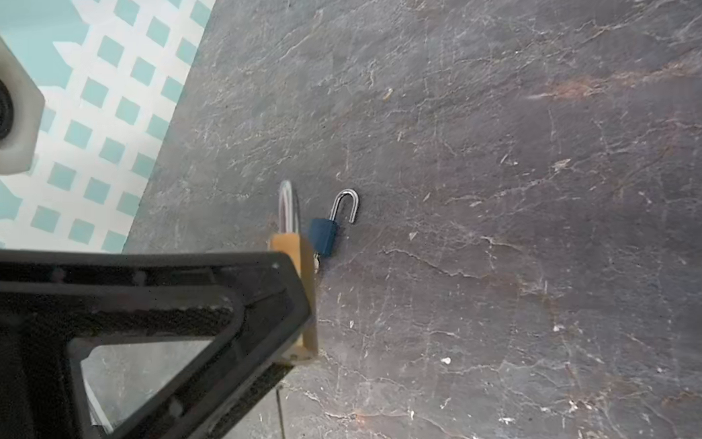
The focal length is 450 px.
Quick one: the key located at column 284, row 428 or the brass padlock located at column 302, row 265, which is farther out from the camera?
[a] the key [b] the brass padlock
Answer: [a]
Calculate the distance from the key located at column 284, row 428 to the brass padlock located at column 302, row 265.
[a] 9 centimetres [b] 25 centimetres [c] 15 centimetres
Answer: [b]
Next, the distance between the spot at pixel column 640, row 209 and the spot at pixel column 631, row 29.
[a] 16 centimetres [b] 9 centimetres
Answer: [b]
Measure the spot at pixel column 321, row 404 to the spot at pixel column 165, row 163, straight line.
[a] 41 centimetres [b] 24 centimetres [c] 71 centimetres
Answer: [a]
